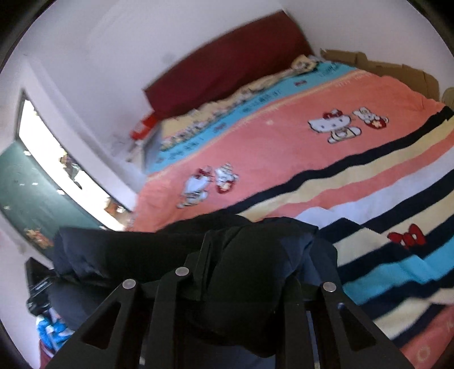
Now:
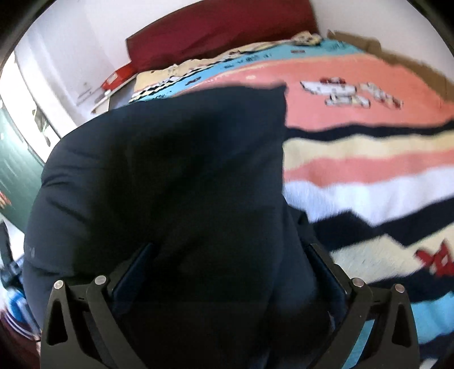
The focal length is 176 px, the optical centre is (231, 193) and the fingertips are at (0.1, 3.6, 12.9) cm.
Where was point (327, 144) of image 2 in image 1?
[329, 179]
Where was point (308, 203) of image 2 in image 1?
[319, 219]
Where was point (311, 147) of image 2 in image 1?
[319, 183]
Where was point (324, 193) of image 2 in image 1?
[328, 212]
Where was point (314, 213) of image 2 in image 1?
[323, 224]
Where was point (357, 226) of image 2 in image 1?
[348, 226]
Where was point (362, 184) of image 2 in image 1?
[352, 201]
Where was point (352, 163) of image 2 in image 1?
[346, 189]
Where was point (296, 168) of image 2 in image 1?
[310, 200]
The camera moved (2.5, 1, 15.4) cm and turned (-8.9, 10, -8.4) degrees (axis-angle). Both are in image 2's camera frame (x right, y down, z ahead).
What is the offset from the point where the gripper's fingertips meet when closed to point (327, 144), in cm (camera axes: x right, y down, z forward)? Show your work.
Match in image 1: (329, 179)
Lens distortion: too large to triangulate
Depth ≈ 22.2 cm
Right of the camera ≈ 14.0 cm
Down from the camera ≈ -7.2 cm
From the fingertips = (right, down, depth) − fingertips = (14.0, -7.2, 22.2) − (0.1, 3.6, 12.9) = (13.9, -10.8, 9.3) cm
If I closed now, would that point be between the fingertips? no
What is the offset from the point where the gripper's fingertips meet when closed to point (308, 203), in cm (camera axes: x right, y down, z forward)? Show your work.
Match in image 1: (319, 219)
Lens distortion: too large to triangulate
Depth ≈ 17.6 cm
Right of the camera ≈ 8.4 cm
Down from the camera ≈ 1.1 cm
From the fingertips = (right, down, depth) − fingertips = (8.4, 1.1, 17.6) − (0.1, 3.6, 12.9) = (8.3, -2.5, 4.7) cm
If I closed now, would that point be between the fingertips? no
